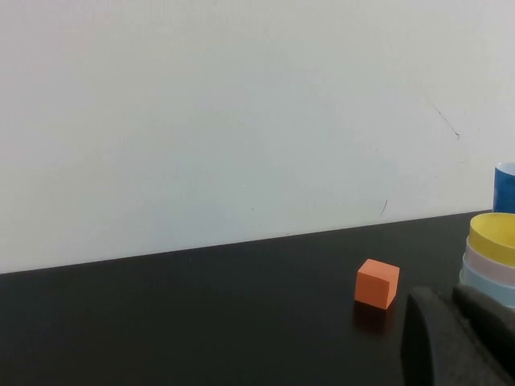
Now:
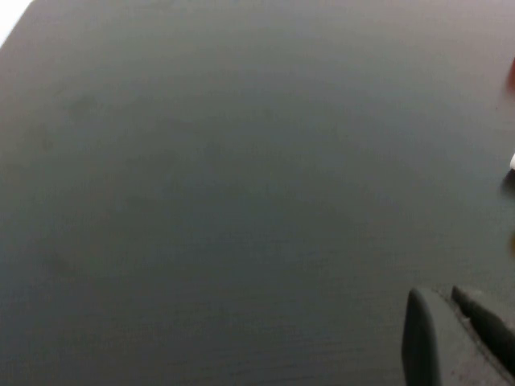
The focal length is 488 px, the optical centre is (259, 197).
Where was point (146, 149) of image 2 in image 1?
out of view
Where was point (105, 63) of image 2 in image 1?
[4, 360]
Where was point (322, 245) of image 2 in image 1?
out of view
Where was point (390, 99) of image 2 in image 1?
[260, 363]
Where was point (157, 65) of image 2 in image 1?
[53, 355]
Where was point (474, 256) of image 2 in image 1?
out of view
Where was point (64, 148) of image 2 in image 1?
out of view
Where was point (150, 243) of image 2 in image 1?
out of view
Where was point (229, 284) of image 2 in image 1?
out of view
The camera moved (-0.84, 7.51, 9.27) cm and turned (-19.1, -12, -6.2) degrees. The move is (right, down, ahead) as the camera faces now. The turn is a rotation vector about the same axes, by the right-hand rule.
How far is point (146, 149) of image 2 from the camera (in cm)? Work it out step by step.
Match in image 1: out of view, so can't triangulate
Depth by eye ≈ 30.1 cm
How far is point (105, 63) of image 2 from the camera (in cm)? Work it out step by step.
Match in image 1: (4, 360)
Lens distortion: small
Corrected for the turn = (4, 360) rotated by (19.1, 12, 6.2) degrees = (125, 166)
Disparity in y = 166 − 63 = 103 px
Pixels from centre = 166 − 197 = -31 px
Depth = (focal length × move down − pixels from centre × move ahead) ÷ disparity = (488 × 7.51 − (-31) × 9.27) ÷ 103 = (3664.88 − (-287.37)) ÷ 103 = 3952.25 ÷ 103 = 38.4 cm
